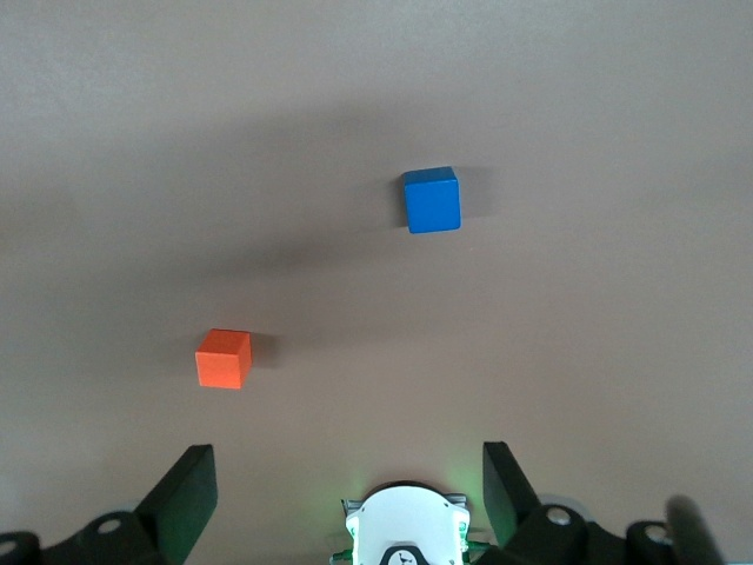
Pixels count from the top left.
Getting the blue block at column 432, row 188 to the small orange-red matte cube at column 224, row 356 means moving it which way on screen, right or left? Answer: Left
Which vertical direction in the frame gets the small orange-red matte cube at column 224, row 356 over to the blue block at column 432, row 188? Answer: Up
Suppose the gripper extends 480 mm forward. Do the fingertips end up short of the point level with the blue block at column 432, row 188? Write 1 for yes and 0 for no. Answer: 0
